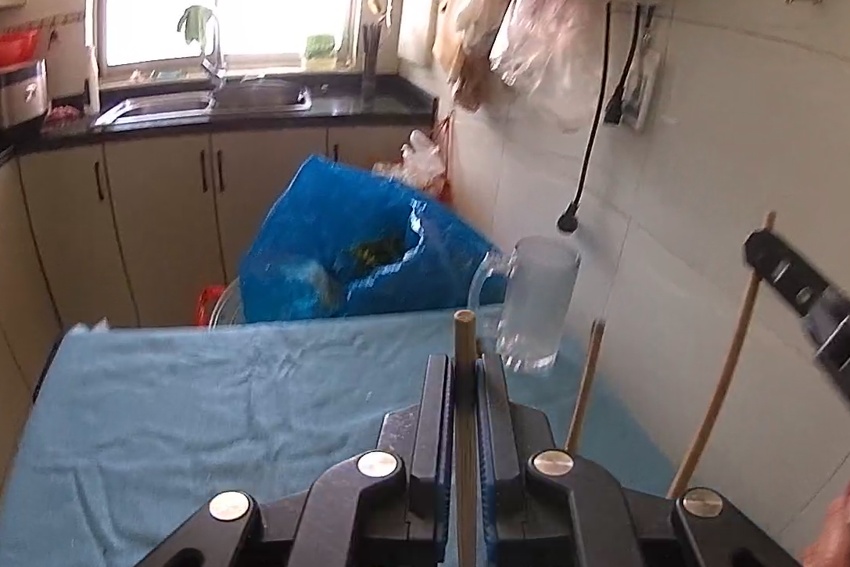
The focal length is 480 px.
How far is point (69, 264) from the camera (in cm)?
123.1
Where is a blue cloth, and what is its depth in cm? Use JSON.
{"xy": [197, 426], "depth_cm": 42.0}
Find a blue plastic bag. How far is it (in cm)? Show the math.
Position in the image: (353, 254)
Edges: (252, 241), (475, 230)
Size in the image = sqrt((475 - 252)**2 + (241 - 230)**2) = 223 px
Actual size ~ 40.0 cm
Depth = focal length * actual size / size in the image = 480 * 40.0 / 223 = 86.1 cm
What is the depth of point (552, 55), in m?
0.70
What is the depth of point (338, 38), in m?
1.82
